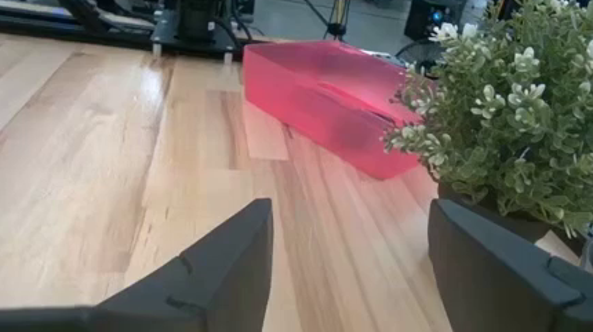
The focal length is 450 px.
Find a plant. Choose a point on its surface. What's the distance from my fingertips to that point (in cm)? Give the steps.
Where the fingertips would meet: at (356, 218), depth ~ 10.9 cm
Plant: at (555, 131), depth ~ 23.2 cm
Forward = object depth - fingertip depth = 23.2 - 10.9 = 12.3 cm
Right of the fingertips ~ 11.6 cm
Down from the fingertips ~ -2.4 cm
Distance = sqrt(forward**2 + right**2 + down**2) = sqrt(12.3**2 + 11.6**2 + (-2.4)**2) = 17.1 cm
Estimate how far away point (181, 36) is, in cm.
69.4
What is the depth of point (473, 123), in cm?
26.4
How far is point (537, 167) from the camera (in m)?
0.254
